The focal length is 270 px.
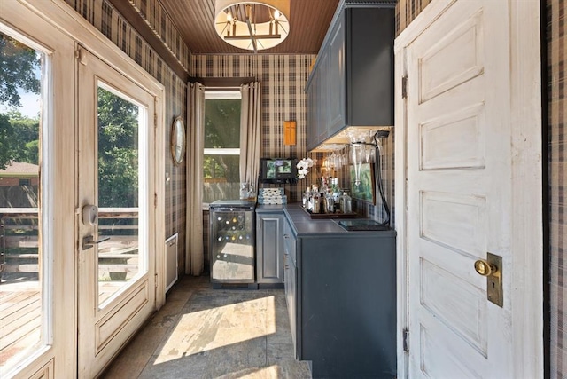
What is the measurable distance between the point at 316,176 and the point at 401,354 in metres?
2.49

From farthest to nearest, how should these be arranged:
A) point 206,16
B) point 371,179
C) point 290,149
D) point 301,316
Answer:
point 290,149
point 206,16
point 371,179
point 301,316

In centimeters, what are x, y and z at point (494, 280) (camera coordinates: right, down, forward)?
(75, 32, 97)

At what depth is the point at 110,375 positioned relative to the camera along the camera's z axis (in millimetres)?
1840

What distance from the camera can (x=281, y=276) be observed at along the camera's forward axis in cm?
324

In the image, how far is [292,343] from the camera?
214 centimetres

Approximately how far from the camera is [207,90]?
3.82 m

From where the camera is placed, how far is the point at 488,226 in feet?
3.28

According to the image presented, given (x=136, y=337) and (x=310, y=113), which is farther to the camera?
(x=310, y=113)

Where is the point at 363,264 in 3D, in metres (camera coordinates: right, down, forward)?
(0.50, 0.47, 1.70)

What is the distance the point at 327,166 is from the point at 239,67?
74.5 inches

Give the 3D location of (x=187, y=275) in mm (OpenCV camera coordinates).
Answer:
(-1302, 1164, 3684)

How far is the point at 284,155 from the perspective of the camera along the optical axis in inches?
152

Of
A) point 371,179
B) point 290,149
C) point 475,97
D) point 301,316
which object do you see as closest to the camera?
point 475,97

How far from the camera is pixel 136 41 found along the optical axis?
236 centimetres

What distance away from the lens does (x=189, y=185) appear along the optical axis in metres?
3.68

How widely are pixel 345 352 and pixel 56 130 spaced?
211 cm

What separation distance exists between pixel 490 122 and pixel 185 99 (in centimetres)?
354

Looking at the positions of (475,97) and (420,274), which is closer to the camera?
(475,97)

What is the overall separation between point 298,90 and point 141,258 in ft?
9.36

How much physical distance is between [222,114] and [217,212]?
5.07 feet

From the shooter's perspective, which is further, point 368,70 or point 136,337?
point 136,337

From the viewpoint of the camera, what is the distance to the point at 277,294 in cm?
316
